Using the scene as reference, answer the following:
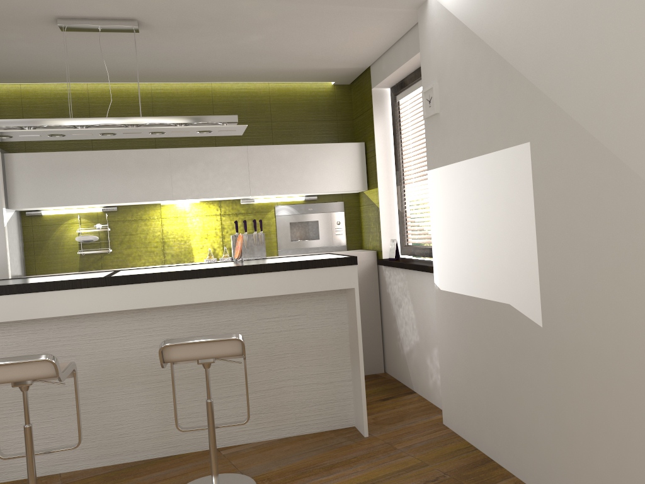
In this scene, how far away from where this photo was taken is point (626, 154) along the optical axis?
1987 mm

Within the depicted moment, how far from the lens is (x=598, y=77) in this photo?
2.09 m

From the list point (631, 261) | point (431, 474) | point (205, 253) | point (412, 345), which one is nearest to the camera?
point (631, 261)

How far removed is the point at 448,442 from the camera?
10.9 ft

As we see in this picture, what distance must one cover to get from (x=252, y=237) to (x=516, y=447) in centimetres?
290

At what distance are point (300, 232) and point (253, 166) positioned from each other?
0.80 m

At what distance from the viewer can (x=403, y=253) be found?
4.78m

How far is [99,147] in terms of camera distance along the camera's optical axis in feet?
15.7

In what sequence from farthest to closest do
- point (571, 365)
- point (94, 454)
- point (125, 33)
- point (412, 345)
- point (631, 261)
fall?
point (412, 345) > point (125, 33) > point (94, 454) > point (571, 365) > point (631, 261)

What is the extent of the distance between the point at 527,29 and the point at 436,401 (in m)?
2.55

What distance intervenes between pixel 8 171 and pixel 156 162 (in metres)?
1.11

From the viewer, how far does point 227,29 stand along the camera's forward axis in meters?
3.67

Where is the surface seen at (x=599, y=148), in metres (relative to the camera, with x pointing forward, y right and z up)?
(2.11, 1.05, 0.35)

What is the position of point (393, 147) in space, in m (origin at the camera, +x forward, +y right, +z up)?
(4.86, 0.62, 0.82)

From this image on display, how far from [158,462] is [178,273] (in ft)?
3.76

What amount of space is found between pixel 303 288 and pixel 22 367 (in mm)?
1546

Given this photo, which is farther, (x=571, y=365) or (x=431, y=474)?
(x=431, y=474)

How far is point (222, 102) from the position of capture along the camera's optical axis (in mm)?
5048

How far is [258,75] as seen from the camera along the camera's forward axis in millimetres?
4827

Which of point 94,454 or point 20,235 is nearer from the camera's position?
point 94,454

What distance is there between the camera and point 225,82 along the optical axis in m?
5.05

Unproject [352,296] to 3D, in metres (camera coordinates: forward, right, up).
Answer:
(3.53, 0.19, -0.34)

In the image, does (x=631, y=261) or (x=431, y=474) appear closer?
(x=631, y=261)
